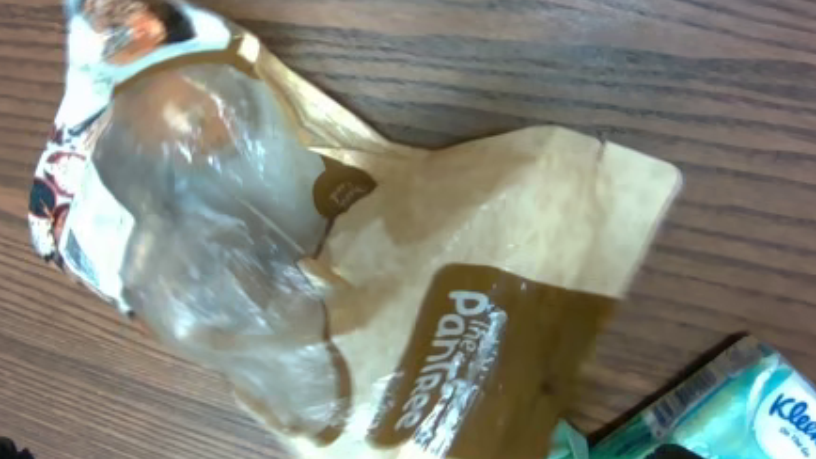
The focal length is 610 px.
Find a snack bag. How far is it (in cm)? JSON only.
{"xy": [390, 279], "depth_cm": 17.9}
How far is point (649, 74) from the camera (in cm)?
19.9
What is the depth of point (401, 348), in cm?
18.5
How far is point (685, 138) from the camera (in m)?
0.202
